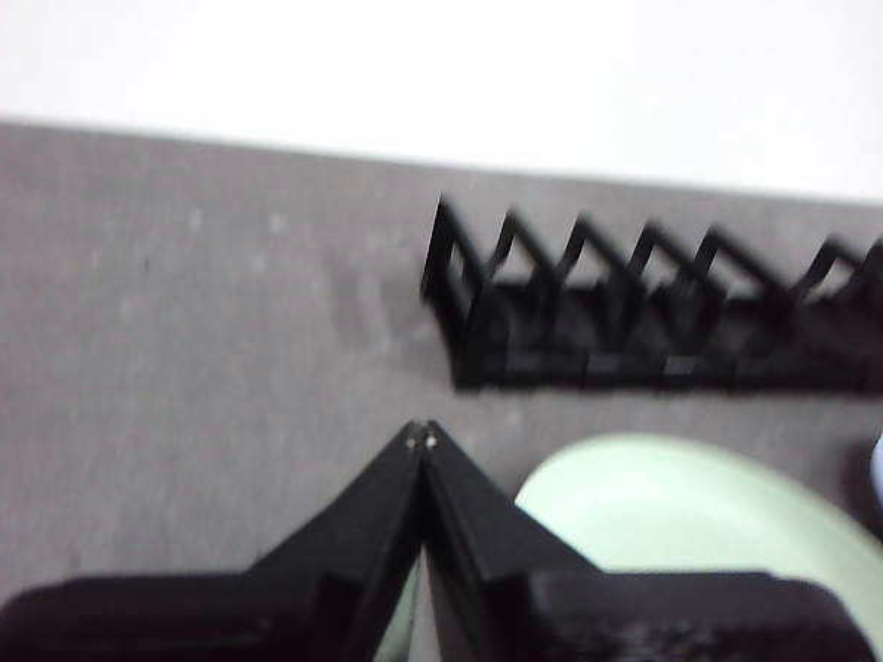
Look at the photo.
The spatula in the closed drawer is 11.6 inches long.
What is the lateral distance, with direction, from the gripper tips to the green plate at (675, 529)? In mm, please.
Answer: 127 to the right
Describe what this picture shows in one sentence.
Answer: A blurry wrist-camera view shows dark gripper fingers over a pale green plate, with a black slotted rack behind it on a grey-brown surface.
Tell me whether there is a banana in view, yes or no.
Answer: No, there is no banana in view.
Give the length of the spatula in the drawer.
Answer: 11.6 inches
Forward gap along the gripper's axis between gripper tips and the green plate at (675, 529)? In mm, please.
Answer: 163
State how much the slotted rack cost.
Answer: Can't tell from the photo.
